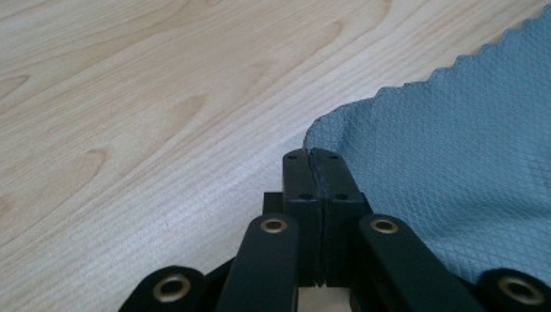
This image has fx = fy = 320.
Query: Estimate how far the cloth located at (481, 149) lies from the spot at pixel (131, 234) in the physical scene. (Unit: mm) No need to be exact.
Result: Roughly 137 mm.
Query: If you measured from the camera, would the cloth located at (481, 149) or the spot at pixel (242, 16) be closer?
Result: That would be the cloth located at (481, 149).
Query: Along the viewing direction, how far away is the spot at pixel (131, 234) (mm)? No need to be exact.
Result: It's roughly 124 mm from the lens.
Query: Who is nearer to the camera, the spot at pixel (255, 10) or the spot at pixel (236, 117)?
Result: The spot at pixel (236, 117) is the nearer one.
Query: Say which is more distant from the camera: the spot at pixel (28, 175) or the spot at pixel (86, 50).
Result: The spot at pixel (86, 50) is farther.
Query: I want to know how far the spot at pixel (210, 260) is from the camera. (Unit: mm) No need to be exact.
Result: 120 mm.
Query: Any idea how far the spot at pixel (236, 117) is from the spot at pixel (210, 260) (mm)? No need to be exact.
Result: Just about 64 mm.
